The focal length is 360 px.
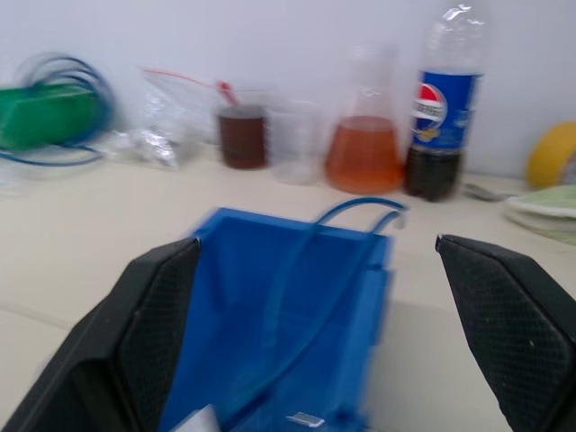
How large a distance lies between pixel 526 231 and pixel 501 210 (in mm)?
44

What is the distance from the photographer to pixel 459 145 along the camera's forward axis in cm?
40.5

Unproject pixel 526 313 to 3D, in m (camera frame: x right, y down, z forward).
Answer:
(0.046, 0.018, 0.065)

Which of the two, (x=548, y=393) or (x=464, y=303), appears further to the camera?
(x=464, y=303)

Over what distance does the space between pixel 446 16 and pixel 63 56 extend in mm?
663

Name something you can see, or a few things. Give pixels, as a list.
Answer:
- bin (269, 296)

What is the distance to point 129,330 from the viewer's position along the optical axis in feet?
0.20

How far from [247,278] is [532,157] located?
0.40 metres

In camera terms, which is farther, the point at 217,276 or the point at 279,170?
the point at 279,170

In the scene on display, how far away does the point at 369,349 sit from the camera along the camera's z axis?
0.540 feet

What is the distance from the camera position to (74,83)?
65.3cm

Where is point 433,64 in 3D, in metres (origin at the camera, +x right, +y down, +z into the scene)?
(0.166, -0.168, 0.383)

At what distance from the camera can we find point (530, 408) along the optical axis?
0.06 meters

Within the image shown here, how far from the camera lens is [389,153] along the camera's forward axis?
441mm

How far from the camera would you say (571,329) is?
0.06 metres

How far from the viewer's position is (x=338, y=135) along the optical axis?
0.46 metres

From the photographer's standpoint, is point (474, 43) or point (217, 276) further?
point (474, 43)
